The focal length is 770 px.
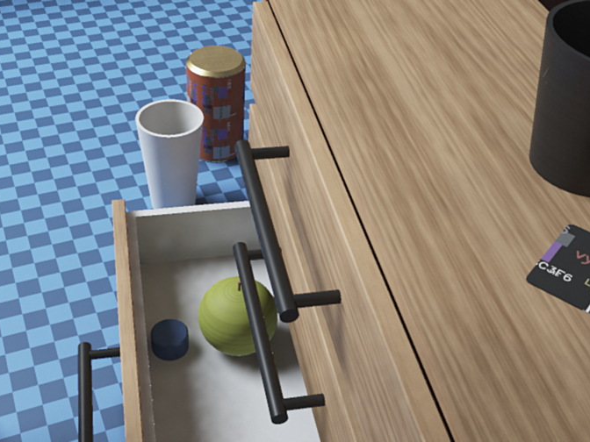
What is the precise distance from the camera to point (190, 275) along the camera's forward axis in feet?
2.43

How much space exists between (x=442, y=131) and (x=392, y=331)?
0.486 feet

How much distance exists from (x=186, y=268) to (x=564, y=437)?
0.49 meters

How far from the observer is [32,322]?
704 millimetres

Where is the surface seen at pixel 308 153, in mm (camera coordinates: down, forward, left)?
(-41, 464, -8)

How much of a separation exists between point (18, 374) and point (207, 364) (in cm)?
16.4

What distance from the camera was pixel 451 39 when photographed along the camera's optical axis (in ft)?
1.78

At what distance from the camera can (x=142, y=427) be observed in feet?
1.72

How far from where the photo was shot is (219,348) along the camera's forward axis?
64.8 cm

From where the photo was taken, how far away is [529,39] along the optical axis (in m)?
0.55

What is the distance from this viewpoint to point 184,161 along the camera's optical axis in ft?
2.55

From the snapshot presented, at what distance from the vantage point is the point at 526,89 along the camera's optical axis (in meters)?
0.50

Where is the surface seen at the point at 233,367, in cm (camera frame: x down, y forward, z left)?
(12.6, 66.1, 5.2)

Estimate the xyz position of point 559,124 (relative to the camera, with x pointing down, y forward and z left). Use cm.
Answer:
(-4.9, 39.7, -13.4)

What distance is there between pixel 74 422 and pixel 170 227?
7.78 inches

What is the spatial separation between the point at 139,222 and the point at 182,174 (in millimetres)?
94

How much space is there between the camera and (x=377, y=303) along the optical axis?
0.37 m
